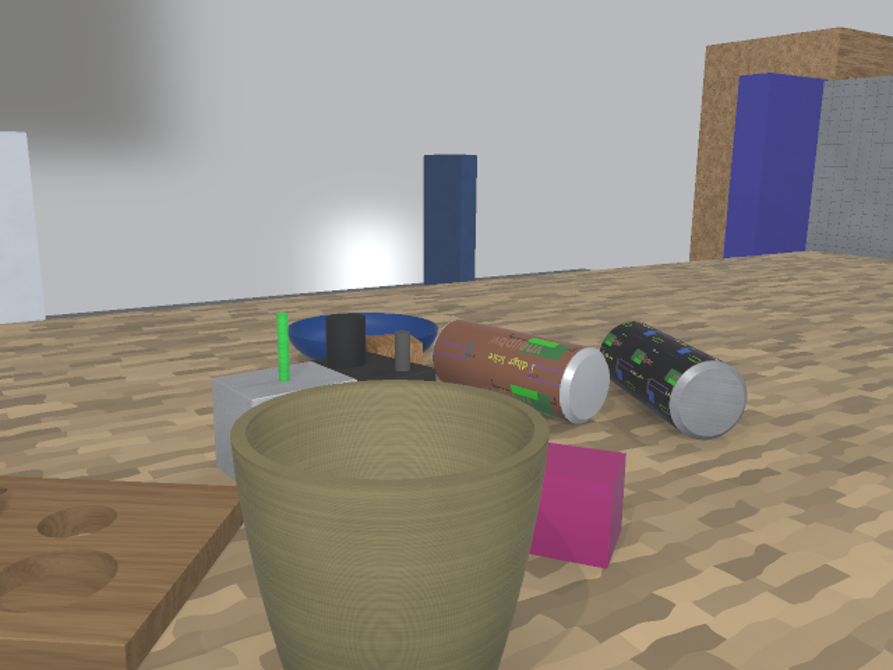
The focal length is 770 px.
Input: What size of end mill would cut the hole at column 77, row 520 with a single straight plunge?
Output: 3.3 centimetres.
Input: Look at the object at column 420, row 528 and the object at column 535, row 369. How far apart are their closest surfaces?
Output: 21.4 centimetres.
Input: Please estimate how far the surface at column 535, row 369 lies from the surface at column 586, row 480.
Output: 19.3 centimetres.
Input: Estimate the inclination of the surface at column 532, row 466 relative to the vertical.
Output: 4°.
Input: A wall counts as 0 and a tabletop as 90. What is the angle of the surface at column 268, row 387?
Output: 90°.
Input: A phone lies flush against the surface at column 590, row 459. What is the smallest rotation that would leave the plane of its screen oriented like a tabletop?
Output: 0°.
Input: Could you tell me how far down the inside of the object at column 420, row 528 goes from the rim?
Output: 8.5 centimetres.
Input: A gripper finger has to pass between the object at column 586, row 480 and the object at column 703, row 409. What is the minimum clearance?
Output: 13.4 centimetres.
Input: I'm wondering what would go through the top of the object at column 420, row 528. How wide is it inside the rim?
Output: 9.4 centimetres.
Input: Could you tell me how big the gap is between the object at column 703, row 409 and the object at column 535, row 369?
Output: 1.9 centimetres.
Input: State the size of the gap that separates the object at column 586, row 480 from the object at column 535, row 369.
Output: 13.0 centimetres.
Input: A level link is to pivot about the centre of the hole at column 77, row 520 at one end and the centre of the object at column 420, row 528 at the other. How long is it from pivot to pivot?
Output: 16.7 centimetres.
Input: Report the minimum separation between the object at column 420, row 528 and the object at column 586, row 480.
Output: 4.9 centimetres.
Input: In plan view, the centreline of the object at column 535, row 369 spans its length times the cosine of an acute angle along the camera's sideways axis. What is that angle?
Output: 47°.
